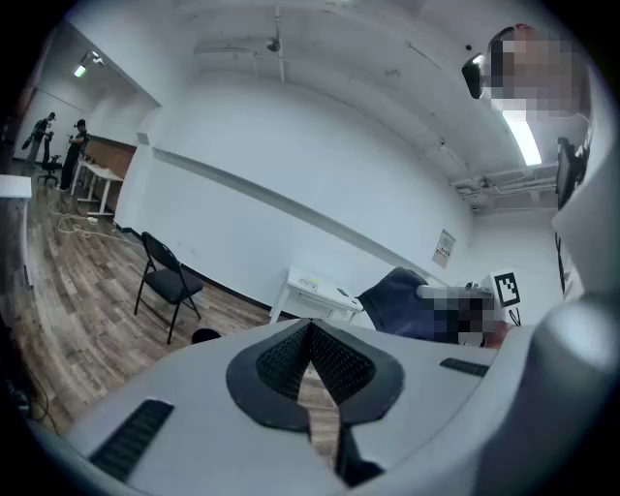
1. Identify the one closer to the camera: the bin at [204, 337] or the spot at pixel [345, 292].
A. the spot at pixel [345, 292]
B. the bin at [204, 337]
B.
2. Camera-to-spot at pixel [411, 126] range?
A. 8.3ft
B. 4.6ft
B.
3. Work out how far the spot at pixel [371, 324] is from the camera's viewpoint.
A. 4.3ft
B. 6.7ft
B.
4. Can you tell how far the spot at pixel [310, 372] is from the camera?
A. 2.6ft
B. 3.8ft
B.
